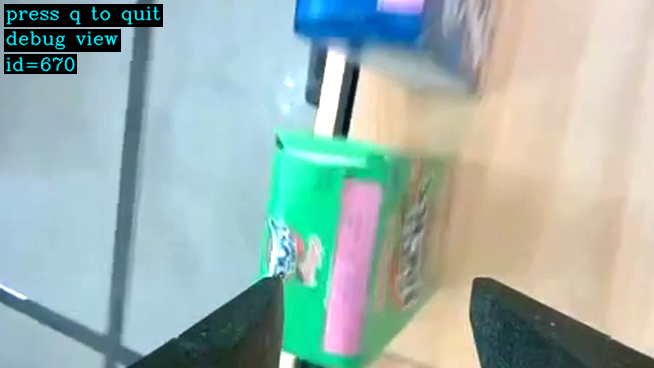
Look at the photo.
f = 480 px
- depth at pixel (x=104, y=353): 1.6 m
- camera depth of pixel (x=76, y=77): 1.7 m
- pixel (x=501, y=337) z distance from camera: 0.1 m
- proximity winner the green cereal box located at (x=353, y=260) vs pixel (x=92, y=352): the green cereal box located at (x=353, y=260)
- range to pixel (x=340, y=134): 0.3 m
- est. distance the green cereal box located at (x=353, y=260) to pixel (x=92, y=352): 1.8 m
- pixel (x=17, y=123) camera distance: 1.8 m
